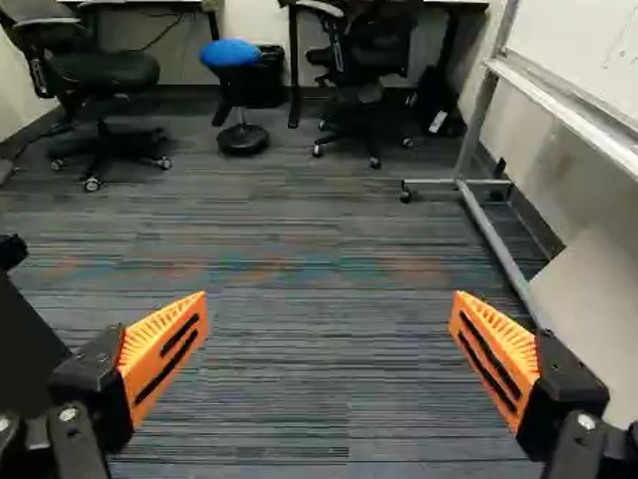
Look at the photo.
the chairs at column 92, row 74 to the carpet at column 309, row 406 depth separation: 48.8 centimeters
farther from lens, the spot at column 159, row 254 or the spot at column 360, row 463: the spot at column 159, row 254
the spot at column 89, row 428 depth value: 10.3 centimeters
